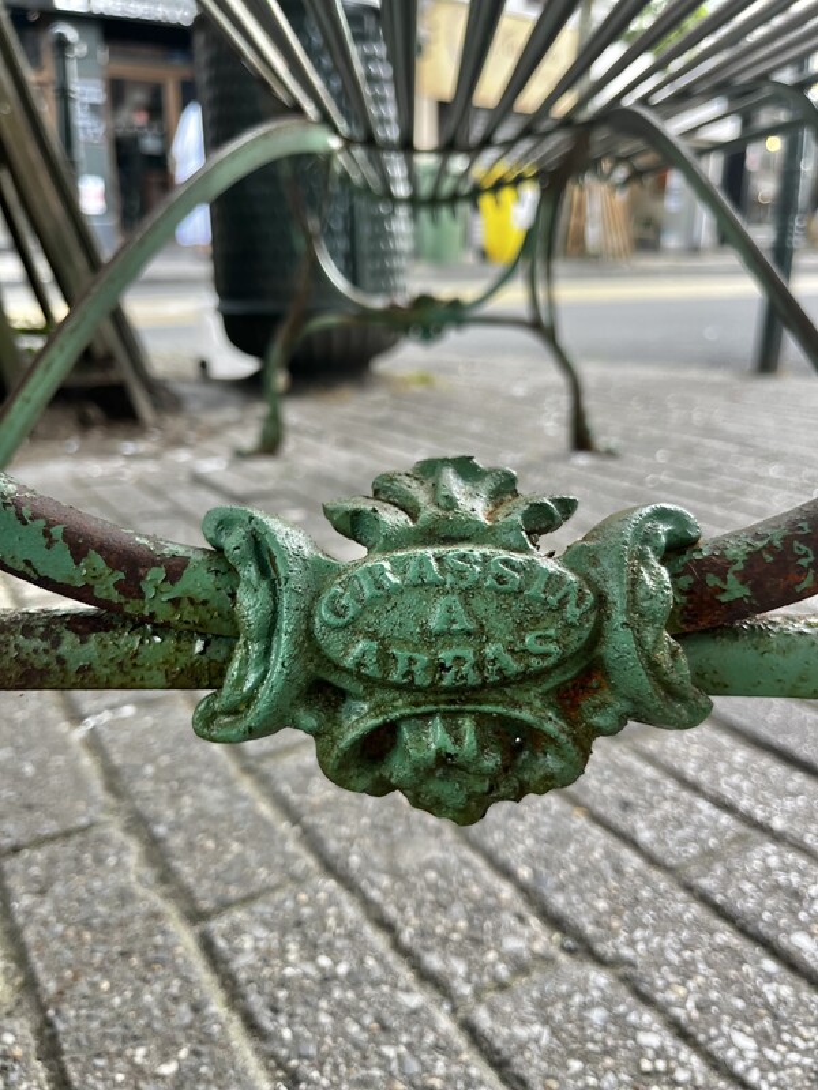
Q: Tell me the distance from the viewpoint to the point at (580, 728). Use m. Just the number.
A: 0.401
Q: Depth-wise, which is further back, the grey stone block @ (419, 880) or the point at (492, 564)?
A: grey stone block @ (419, 880)
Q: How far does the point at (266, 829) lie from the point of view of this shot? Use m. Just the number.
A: 0.541
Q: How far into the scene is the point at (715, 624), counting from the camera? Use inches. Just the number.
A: 16.0
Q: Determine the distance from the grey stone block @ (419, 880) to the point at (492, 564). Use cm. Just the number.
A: 16.3
